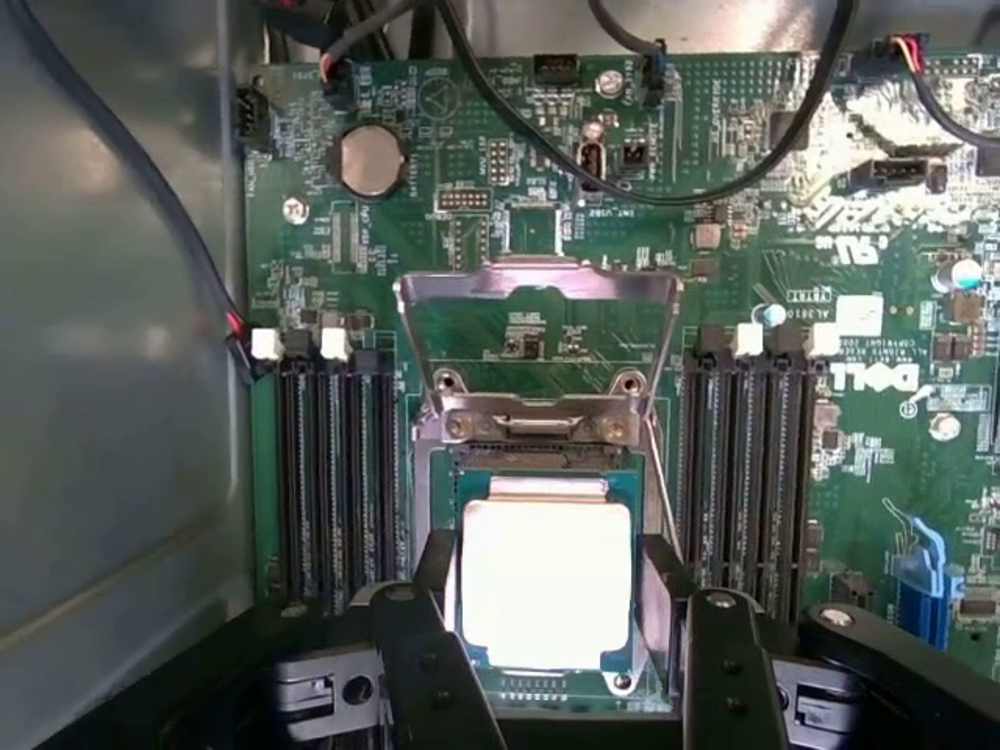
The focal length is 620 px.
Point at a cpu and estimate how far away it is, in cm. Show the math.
Pixel: (547, 582)
Endpoints: (544, 670), (548, 503)
Apparent size = sqrt((548 - 544)^2 + (670 - 503)^2) = 167 px
True size ≈ 3.9 cm
Distance = focal length * true size / apparent size = 620 * 3.9 / 167 = 14.5 cm
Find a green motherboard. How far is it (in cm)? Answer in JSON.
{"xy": [516, 203], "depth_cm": 18.6}
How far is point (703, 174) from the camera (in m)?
0.181
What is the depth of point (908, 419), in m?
0.184
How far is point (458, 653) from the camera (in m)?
0.087
